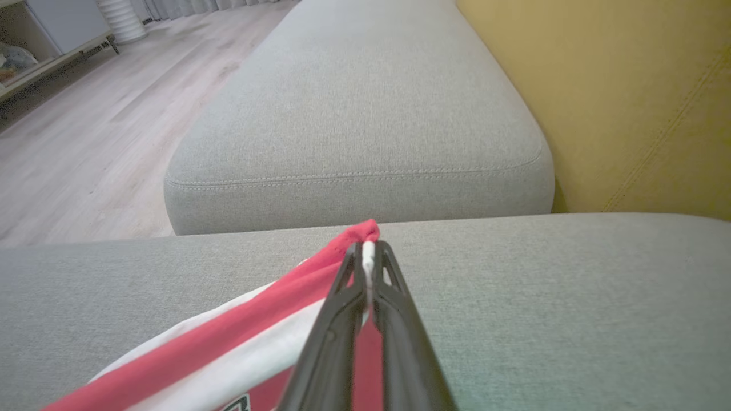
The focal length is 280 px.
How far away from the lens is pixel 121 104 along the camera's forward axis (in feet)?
4.698

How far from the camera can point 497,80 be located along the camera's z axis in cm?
45.2

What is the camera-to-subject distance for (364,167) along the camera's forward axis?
1.114ft

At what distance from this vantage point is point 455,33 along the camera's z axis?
1.942ft

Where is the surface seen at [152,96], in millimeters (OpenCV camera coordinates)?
(-1125, -699, 1452)

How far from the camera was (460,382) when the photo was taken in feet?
0.506

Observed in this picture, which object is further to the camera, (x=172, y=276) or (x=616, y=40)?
(x=616, y=40)

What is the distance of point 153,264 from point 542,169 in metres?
0.432

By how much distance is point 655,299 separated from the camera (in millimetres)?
178

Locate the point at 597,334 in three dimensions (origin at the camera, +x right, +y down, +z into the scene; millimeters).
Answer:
(139, 64, 165)

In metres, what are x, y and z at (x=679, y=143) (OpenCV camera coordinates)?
(0.320, -0.087, 0.271)

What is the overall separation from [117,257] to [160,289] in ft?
0.254

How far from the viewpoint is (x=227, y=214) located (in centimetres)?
36.6

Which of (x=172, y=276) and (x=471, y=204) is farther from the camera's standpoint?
(x=471, y=204)

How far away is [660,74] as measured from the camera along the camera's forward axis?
25.8 cm

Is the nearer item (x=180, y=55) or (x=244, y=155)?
(x=244, y=155)

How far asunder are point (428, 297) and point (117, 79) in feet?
7.882

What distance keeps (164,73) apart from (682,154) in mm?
2241

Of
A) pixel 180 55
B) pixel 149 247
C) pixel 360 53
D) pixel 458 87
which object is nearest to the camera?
pixel 149 247

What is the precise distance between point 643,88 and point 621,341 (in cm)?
27.7

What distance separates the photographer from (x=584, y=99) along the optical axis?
35.5 centimetres

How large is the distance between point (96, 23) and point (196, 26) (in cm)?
71.4

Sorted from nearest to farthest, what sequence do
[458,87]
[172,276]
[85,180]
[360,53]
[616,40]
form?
[172,276]
[616,40]
[458,87]
[360,53]
[85,180]
